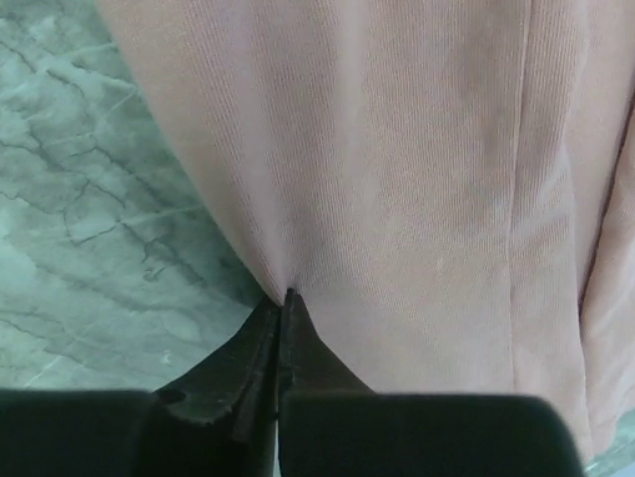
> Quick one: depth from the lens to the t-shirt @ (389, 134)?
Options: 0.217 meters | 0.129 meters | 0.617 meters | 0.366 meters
0.129 meters
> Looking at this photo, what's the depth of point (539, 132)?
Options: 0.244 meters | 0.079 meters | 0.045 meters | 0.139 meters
0.139 meters
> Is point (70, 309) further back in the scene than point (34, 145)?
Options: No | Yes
Yes
